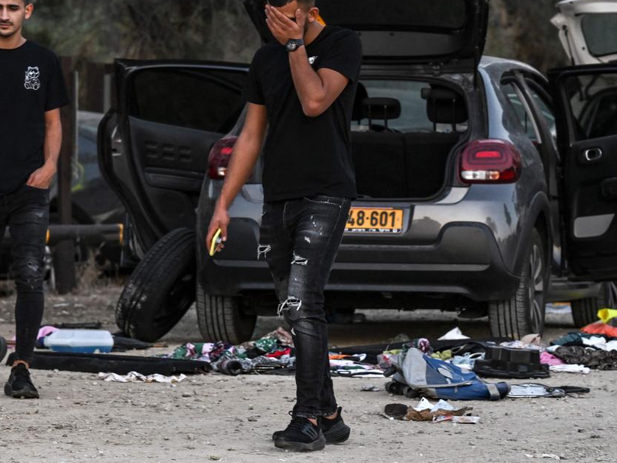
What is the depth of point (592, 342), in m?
17.422
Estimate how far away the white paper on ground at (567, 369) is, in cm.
1629.7
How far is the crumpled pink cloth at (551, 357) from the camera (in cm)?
1667.2
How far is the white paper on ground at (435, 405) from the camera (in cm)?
1302.3
